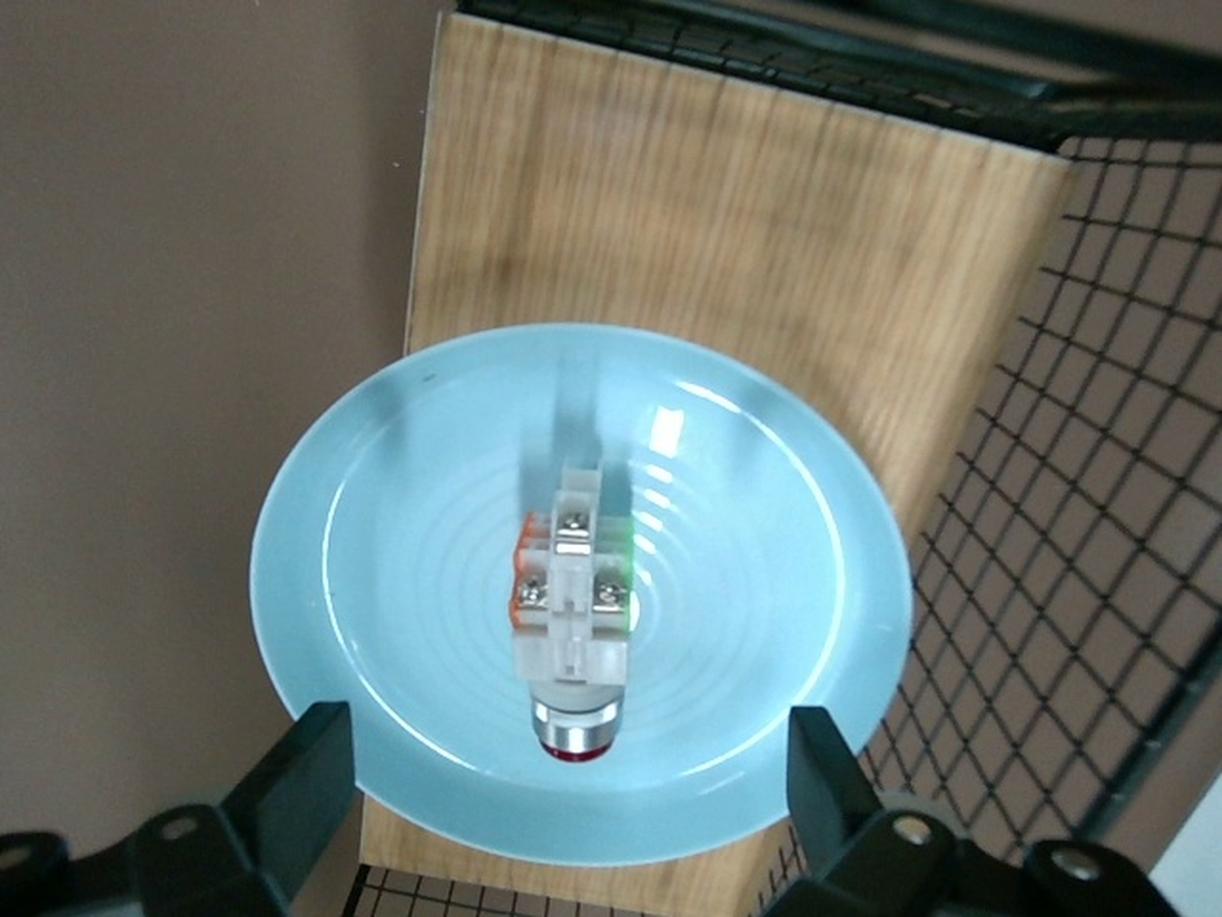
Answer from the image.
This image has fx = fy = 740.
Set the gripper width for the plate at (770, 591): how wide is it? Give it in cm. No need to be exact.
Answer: 18 centimeters.
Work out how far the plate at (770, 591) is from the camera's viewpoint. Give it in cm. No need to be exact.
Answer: 22 centimeters.
